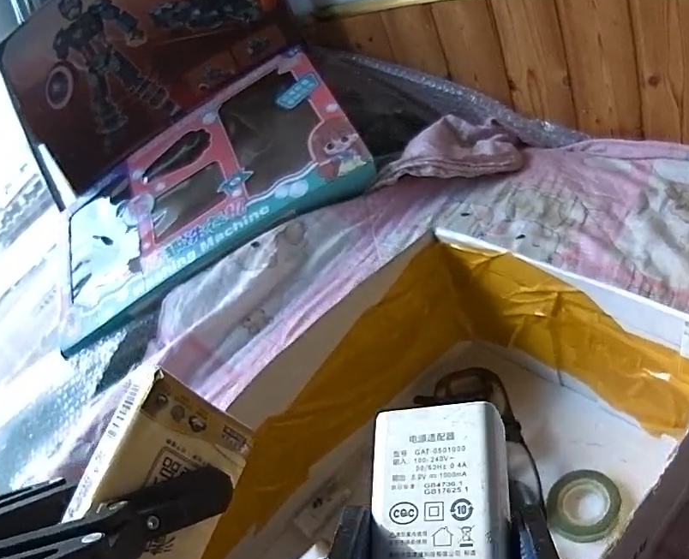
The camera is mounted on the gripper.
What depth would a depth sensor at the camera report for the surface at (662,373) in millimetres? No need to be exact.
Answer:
263
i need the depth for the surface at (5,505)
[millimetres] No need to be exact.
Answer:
180
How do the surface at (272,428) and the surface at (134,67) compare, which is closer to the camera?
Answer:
surface at (272,428)
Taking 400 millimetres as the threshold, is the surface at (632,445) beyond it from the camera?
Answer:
Nope
